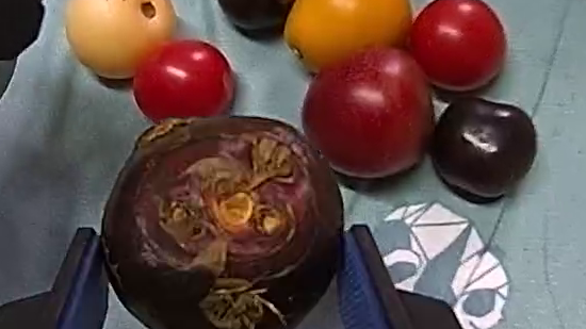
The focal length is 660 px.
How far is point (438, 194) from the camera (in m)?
0.191
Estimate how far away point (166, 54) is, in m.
0.211
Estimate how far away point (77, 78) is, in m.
0.241
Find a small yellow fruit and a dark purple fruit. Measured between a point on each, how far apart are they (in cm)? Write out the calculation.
Small yellow fruit: pixel (119, 20), depth ≈ 21.7 cm
Dark purple fruit: pixel (221, 231), depth ≈ 10.7 cm
Difference in the image plane ≈ 5.7 cm
Depth difference = 21.7 - 10.7 = 11.0 cm
Straight-line distance = sqrt(difference in the image plane^2 + depth difference^2) = sqrt(5.7^2 + 11.0^2) = 12.4 cm
